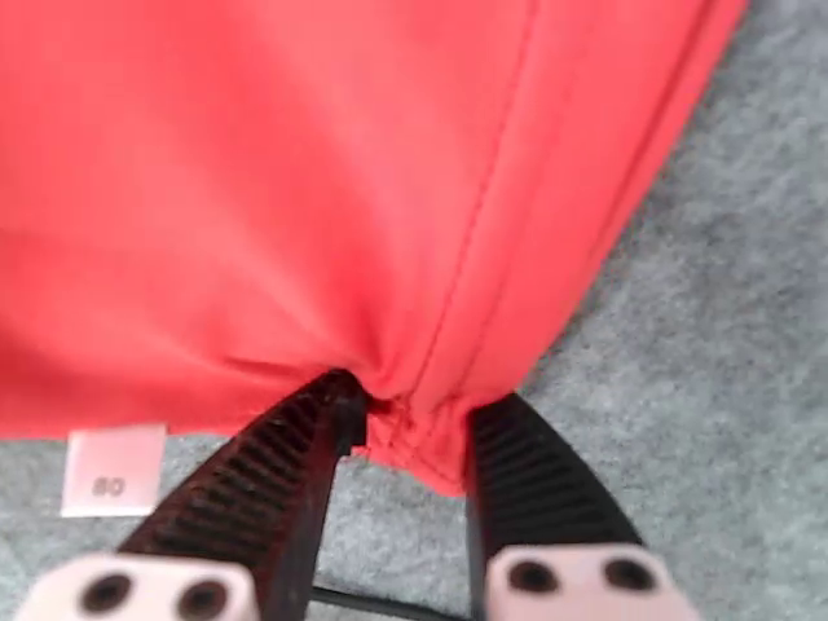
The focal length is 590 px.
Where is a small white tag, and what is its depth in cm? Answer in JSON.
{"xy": [113, 465], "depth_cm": 12.9}
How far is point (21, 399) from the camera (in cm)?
12.3
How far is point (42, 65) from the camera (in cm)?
9.3
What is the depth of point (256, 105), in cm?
9.6
